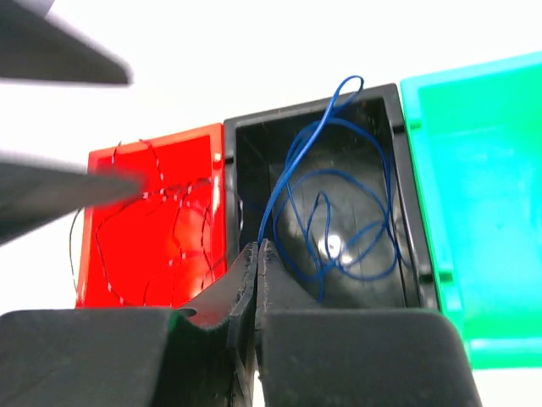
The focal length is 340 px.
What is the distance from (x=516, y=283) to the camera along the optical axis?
0.749 ft

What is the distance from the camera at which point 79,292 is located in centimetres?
24.5

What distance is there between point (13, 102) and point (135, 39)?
19.5 centimetres

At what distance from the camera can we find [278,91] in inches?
12.84

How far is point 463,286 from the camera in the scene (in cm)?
23.7

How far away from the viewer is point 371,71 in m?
0.302

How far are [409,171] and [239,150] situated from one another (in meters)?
0.115

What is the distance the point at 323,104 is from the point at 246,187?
7.8cm

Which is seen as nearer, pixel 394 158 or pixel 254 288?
pixel 254 288

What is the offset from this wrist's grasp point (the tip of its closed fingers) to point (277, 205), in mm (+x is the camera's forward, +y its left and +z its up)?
(144, -9, 19)

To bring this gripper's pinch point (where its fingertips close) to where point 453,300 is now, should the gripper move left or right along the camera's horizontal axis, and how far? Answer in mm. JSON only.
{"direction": "right", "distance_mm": 99}

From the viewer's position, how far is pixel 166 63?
0.379 metres

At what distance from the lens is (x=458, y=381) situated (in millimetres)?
30

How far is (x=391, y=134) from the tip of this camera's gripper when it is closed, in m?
0.114

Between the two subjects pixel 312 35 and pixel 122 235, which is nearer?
pixel 122 235

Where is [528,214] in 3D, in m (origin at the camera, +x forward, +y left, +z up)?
(0.236, -0.183, -0.006)

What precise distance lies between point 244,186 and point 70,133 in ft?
0.931

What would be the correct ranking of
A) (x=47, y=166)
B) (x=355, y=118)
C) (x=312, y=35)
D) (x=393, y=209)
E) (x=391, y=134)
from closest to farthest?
(x=47, y=166), (x=391, y=134), (x=355, y=118), (x=393, y=209), (x=312, y=35)

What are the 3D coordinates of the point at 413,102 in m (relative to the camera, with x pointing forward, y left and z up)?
(0.201, -0.085, 0.063)

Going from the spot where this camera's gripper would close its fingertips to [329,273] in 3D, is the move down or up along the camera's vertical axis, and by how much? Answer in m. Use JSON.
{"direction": "down", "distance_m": 0.035}

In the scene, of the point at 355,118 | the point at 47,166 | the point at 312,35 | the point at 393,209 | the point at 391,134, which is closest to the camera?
the point at 47,166

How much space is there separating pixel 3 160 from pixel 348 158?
24.3cm

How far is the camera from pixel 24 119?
43.0cm

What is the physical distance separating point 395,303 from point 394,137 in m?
0.124

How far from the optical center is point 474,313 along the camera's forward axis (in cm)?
23.1

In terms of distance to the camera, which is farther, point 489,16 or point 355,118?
point 489,16

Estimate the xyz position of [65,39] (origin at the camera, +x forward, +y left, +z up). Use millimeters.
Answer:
(103, 64, 52)
